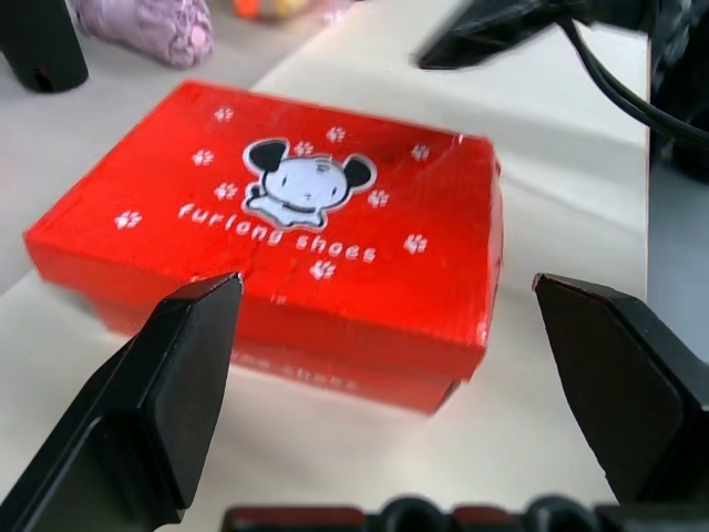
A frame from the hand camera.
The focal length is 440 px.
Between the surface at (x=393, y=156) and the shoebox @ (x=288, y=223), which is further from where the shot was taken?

I think the surface at (x=393, y=156).

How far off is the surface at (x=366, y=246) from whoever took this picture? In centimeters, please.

About 18.4 centimeters.

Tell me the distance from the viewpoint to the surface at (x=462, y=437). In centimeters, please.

The depth is 21.9 centimeters.

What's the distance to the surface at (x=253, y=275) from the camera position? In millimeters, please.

About 170 millimeters from the camera.

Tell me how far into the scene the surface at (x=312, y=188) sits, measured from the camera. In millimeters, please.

Approximately 205 millimeters.

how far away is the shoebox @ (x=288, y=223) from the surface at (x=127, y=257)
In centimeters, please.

Around 6.5 centimeters.

